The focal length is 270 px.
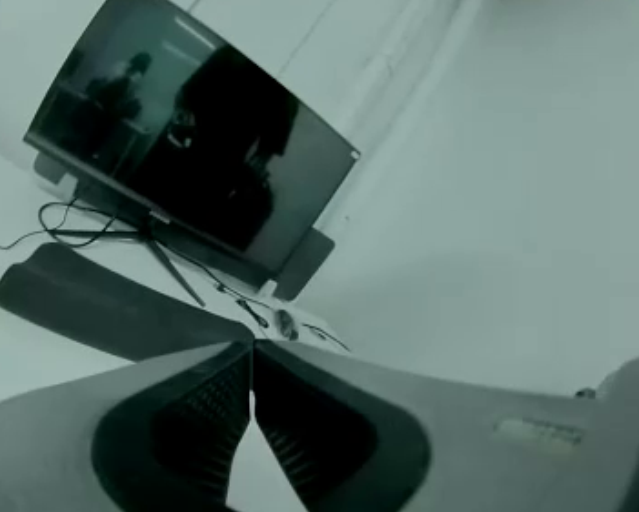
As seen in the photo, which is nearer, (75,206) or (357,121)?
(75,206)

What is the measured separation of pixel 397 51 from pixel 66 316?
3.534ft

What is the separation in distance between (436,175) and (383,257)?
376 millimetres

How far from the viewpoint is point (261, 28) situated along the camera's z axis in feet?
1.923

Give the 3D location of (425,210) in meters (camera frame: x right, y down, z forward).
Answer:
(0.397, -0.160, 1.020)

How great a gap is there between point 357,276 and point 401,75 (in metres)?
0.762

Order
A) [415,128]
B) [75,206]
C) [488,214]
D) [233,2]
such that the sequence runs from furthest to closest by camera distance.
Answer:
[415,128]
[488,214]
[233,2]
[75,206]

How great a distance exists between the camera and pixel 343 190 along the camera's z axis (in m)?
0.914

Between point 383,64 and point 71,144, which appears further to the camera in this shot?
point 383,64

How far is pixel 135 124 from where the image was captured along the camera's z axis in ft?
1.270

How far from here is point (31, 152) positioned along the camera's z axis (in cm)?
41.7

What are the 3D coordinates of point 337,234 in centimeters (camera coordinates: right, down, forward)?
(6.0, -7.0, 90.6)

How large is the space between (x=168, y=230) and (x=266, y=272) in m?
0.262

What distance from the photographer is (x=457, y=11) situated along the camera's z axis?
0.840 meters

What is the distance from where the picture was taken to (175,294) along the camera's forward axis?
51.0 centimetres

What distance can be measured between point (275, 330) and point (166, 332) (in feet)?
1.067

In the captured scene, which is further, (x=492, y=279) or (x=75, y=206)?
(x=492, y=279)

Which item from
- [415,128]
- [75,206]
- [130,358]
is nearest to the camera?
[130,358]

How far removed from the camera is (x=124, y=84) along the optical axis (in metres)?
0.345

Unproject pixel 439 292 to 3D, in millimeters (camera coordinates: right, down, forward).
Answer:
(383, 121, 888)

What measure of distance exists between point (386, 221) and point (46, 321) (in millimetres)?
1050

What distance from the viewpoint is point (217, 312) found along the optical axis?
572 mm

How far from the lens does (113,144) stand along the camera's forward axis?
383 millimetres
